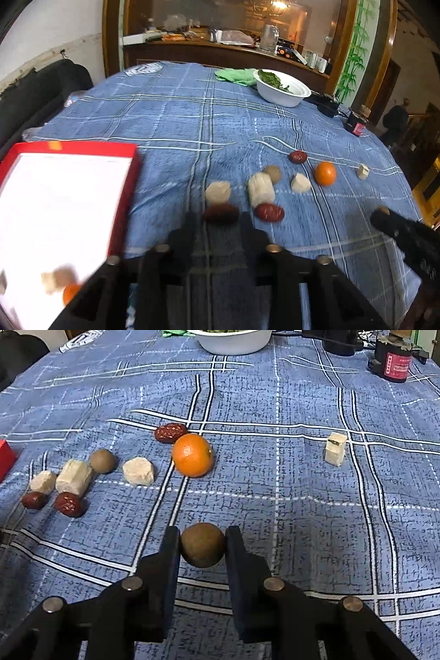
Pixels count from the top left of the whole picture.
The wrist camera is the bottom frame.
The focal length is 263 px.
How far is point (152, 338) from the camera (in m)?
0.449
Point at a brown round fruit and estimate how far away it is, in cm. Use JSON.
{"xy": [202, 545], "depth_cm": 10.3}
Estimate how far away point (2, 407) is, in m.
0.373
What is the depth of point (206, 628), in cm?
11.9
